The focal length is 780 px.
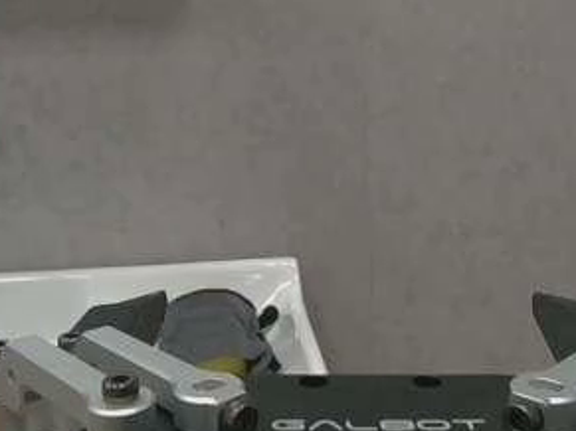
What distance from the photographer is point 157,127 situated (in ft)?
2.639

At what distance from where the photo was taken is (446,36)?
2.688 feet

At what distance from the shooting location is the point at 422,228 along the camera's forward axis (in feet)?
2.802

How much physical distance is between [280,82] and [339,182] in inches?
4.96

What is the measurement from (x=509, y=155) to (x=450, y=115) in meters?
0.081

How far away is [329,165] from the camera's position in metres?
0.832

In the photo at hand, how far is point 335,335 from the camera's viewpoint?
86.3 centimetres

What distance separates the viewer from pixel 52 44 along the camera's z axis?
2.560ft

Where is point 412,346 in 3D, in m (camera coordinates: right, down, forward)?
(0.138, 0.144, 0.874)

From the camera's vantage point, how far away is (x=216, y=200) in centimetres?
82.4

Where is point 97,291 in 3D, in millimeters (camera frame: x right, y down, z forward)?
(-190, 74, 793)

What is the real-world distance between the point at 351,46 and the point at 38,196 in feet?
1.183

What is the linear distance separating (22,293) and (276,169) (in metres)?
0.284

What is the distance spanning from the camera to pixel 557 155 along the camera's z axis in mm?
852

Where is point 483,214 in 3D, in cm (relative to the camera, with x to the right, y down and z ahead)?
(21.7, -0.2, 85.7)

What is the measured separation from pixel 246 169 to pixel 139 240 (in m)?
0.134

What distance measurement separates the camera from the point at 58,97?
789 mm
